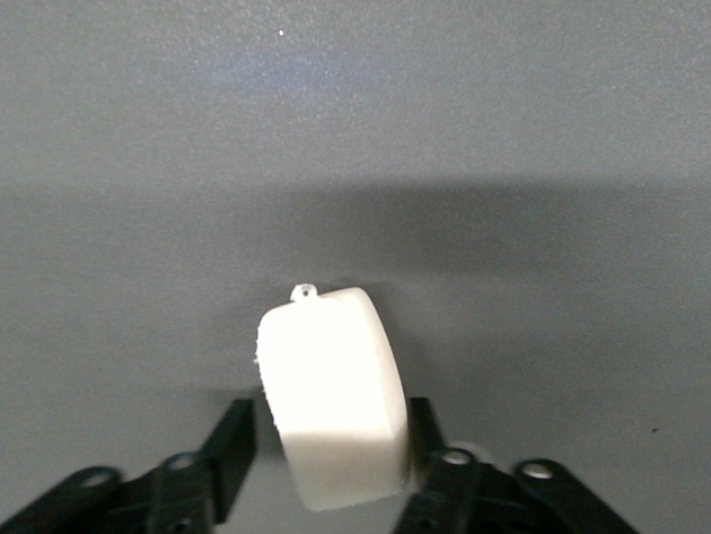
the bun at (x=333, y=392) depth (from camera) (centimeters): 12.7
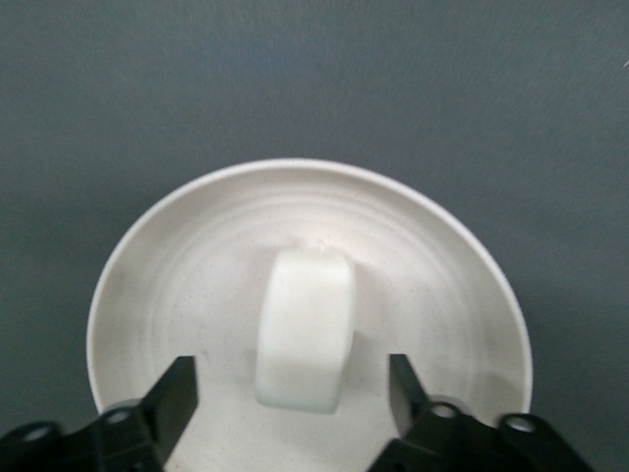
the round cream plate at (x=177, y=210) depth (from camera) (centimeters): 16.5
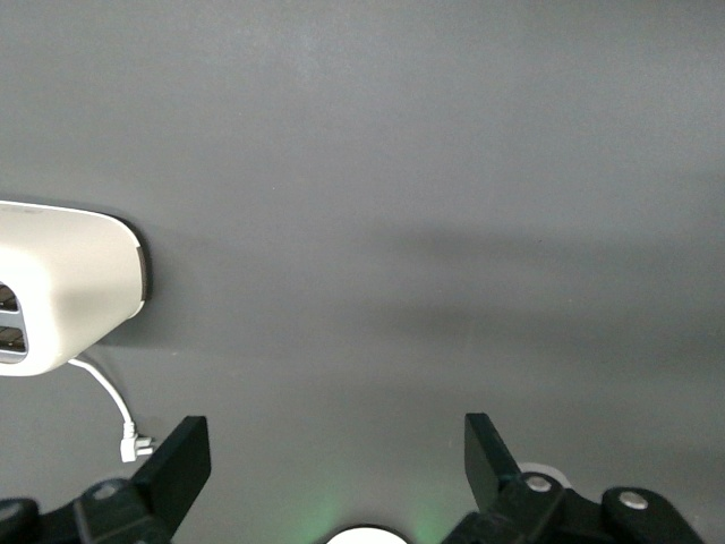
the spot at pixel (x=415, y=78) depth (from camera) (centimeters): 44.9
